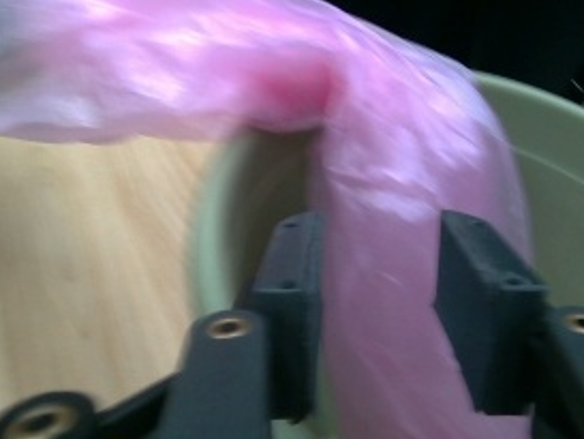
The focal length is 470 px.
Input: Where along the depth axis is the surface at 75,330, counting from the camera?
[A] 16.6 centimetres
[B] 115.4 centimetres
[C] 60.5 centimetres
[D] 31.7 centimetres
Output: D
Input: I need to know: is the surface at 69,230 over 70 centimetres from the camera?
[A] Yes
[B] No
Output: B
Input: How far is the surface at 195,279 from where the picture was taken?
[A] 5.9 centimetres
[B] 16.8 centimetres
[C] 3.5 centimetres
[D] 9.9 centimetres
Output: D
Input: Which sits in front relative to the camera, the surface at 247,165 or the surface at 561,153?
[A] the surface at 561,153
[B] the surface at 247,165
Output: B
